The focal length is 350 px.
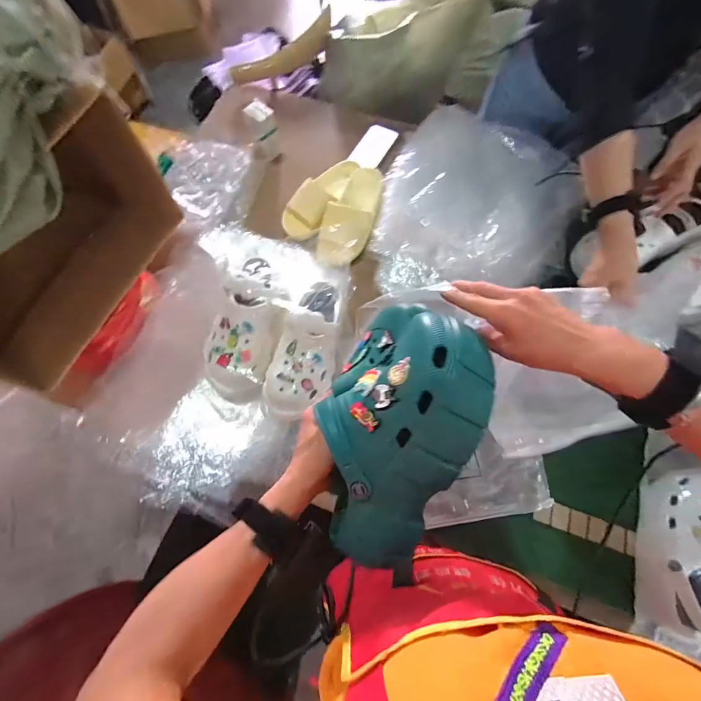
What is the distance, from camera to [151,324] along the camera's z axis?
0.678 metres

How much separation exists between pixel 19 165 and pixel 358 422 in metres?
0.470

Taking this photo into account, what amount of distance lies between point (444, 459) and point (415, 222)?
0.603 m

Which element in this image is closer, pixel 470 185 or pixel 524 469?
pixel 524 469

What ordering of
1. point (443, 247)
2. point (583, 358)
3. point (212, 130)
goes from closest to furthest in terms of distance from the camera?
1. point (583, 358)
2. point (443, 247)
3. point (212, 130)

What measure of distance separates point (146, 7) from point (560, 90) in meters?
2.340

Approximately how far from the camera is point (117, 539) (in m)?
1.190

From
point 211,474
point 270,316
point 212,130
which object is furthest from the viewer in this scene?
point 212,130

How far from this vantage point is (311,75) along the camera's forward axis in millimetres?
1254

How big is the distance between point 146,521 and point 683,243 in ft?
5.429

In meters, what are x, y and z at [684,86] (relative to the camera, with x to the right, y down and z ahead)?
(0.726, -0.574, 0.770)

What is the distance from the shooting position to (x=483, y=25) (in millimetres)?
1404

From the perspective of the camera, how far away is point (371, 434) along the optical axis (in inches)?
12.73

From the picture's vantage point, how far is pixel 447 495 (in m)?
0.612

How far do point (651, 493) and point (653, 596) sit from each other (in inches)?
5.90

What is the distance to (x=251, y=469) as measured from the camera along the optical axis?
2.080ft

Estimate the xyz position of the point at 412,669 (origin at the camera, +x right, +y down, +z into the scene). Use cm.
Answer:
(3.2, 16.8, 18.7)

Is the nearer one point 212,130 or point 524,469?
point 524,469

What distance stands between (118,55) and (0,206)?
2258mm

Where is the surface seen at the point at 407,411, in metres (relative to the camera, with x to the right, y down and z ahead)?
(0.050, 0.053, 0.311)

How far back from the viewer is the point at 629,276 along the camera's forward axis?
521 millimetres

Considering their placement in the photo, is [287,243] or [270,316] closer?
[270,316]

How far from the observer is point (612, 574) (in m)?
0.576
